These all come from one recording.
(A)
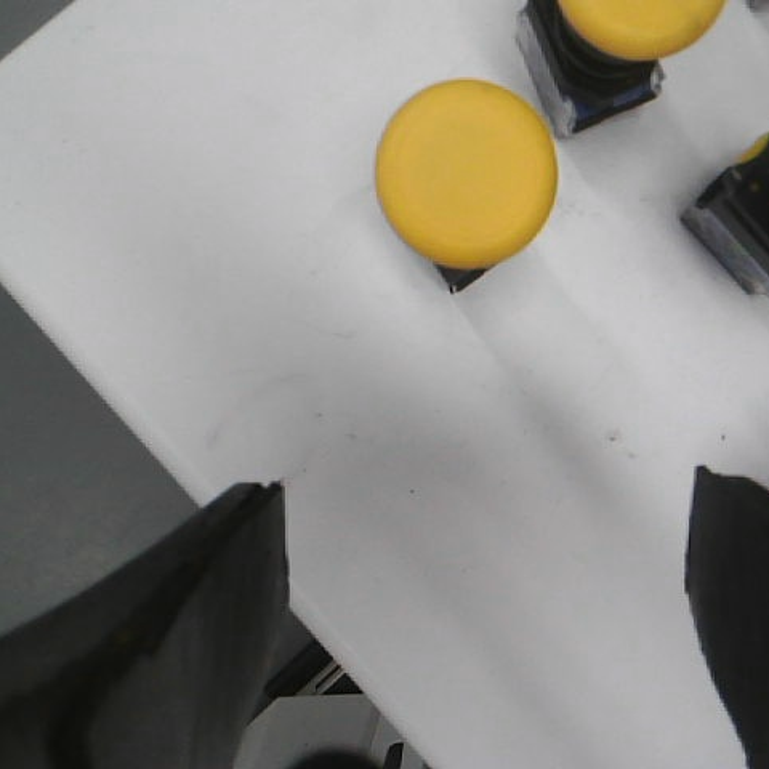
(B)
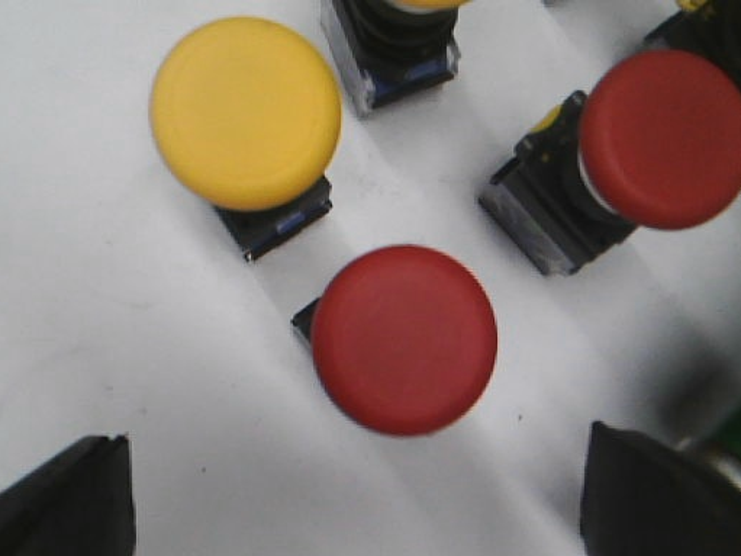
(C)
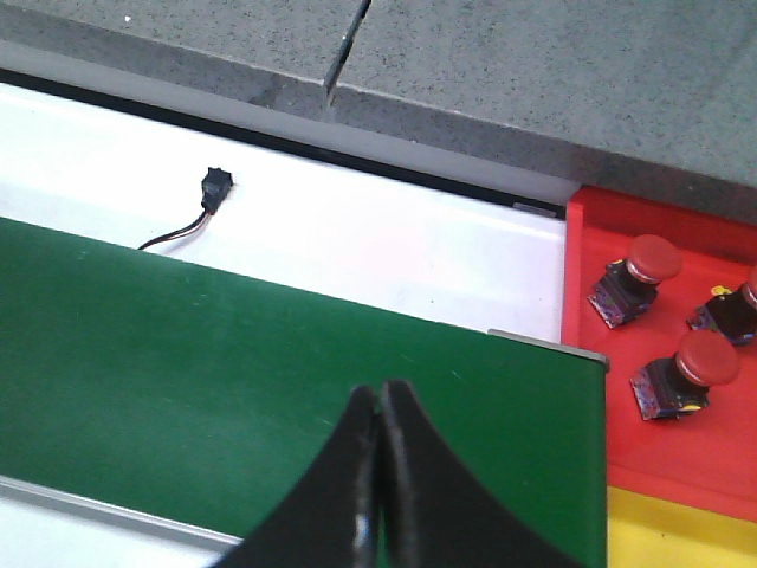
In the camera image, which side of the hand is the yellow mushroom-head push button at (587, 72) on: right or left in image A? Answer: right
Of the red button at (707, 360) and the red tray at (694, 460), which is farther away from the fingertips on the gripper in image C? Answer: red tray
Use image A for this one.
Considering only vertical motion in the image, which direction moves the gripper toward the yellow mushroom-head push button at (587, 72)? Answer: up
